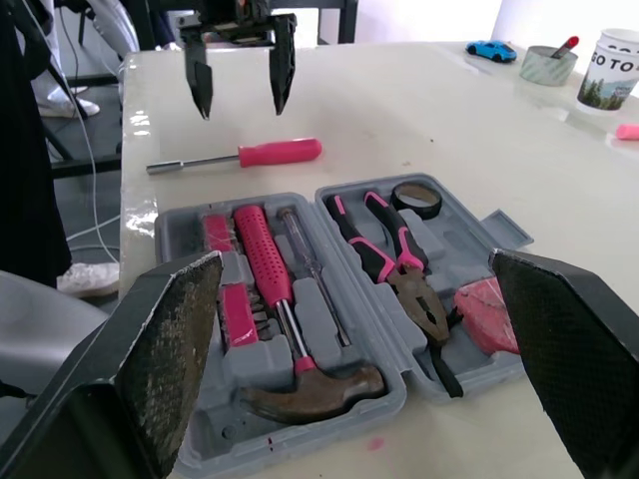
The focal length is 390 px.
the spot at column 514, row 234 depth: 30.2 centimetres.
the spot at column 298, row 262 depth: 28.5 centimetres.
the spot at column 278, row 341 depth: 23.1 centimetres.
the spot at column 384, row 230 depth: 31.5 centimetres.
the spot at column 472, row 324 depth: 24.7 centimetres.
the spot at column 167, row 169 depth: 38.6 centimetres.
